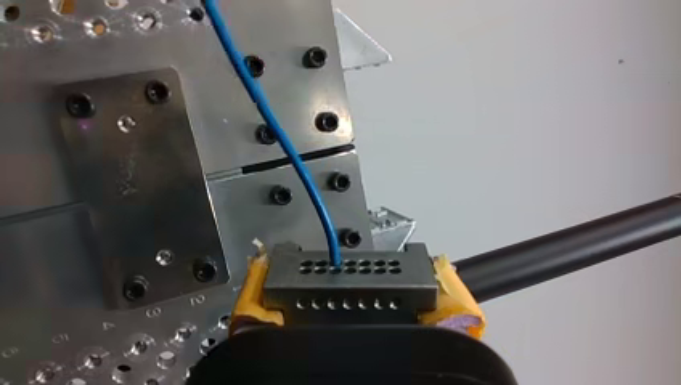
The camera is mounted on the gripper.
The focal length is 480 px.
1. Let me know the depth of the bolted metal plate at pixel [132, 185].
20.8 cm
2. Work out how far the spot at pixel [577, 79] is from the camera's viewpoint.
101.2 cm
3. How far off is the spot at pixel [15, 45] from whoever took this picture?
19.0 cm
4. Which is nearer in depth, the spot at pixel [408, 130] or the spot at pixel [97, 182]?
the spot at pixel [97, 182]
5. Please tell me the depth of the spot at pixel [444, 190] as seen from the camera.
93.9 cm
6. Please compare the spot at pixel [476, 233] and the spot at pixel [79, 318] and say which is nearer to the camera.
the spot at pixel [79, 318]
